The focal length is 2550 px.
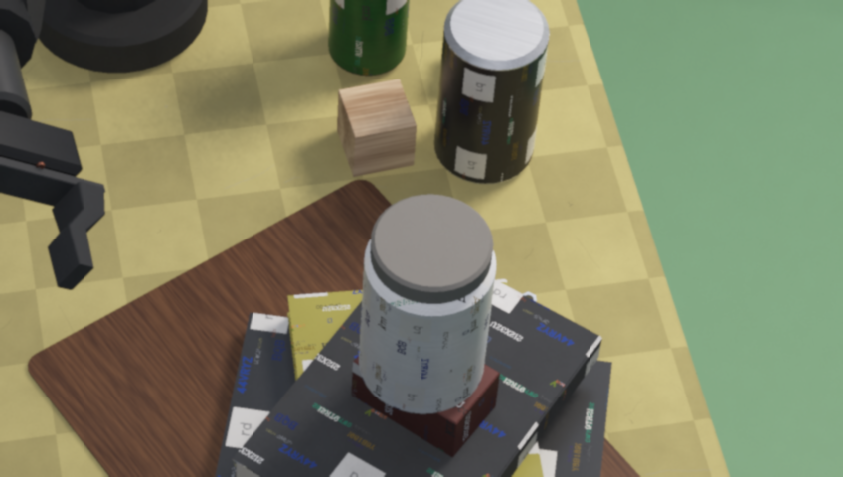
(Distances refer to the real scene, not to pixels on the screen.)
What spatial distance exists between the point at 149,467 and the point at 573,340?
26.5cm

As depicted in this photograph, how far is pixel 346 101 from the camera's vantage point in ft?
5.422

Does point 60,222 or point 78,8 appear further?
point 78,8

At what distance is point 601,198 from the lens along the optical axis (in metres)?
1.668

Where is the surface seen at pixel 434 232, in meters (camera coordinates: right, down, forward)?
(0.007, -0.003, 1.374)

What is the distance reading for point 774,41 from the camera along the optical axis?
109.67 inches

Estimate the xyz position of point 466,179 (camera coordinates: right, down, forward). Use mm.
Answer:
(30, -39, 1664)

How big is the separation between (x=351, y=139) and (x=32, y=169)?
0.350 m

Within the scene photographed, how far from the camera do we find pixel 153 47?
1696 millimetres

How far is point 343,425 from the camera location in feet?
4.863

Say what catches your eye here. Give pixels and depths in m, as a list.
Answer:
- can (490,88): 1.589 m

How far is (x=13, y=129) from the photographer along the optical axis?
1.339 m

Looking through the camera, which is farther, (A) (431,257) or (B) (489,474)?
(B) (489,474)

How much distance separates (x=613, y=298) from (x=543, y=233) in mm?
67

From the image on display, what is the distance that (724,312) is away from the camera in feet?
8.394

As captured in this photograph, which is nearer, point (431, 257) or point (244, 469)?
point (431, 257)

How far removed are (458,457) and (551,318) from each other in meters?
0.116

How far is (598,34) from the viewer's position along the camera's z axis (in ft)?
9.116
